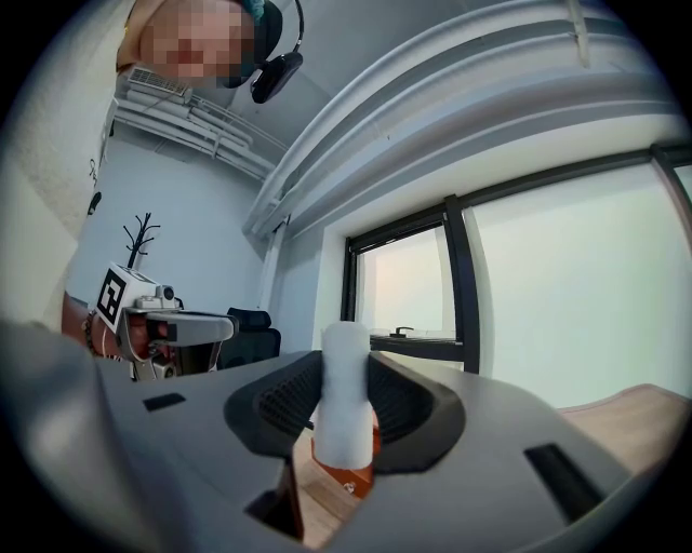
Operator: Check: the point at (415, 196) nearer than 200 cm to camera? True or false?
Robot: true
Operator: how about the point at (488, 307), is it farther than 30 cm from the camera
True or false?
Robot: true
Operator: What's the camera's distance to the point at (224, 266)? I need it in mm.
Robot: 1619 mm
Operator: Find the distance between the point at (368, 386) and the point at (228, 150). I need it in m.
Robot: 2.518 m
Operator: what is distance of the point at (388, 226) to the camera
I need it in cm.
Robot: 125.7 cm
